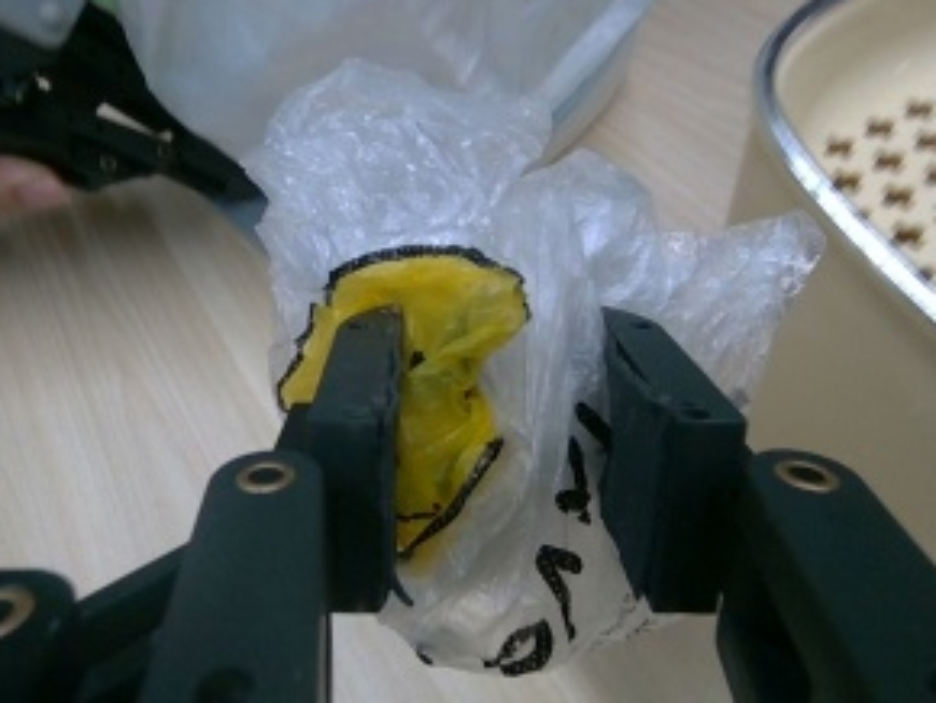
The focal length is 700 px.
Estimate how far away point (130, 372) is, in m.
0.28
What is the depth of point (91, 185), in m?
0.25
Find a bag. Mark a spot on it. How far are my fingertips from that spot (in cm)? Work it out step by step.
Where the fingertips would meet: at (486, 369), depth ~ 11.2 cm
Bag: at (501, 11), depth ~ 19.9 cm
Ahead = object depth - fingertip depth = 19.9 - 11.2 = 8.7 cm
Right of the fingertips ~ 1.2 cm
Down from the fingertips ~ -9.6 cm
Distance = sqrt(ahead**2 + right**2 + down**2) = sqrt(8.7**2 + 1.2**2 + (-9.6)**2) = 13.0 cm
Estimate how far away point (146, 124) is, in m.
0.27
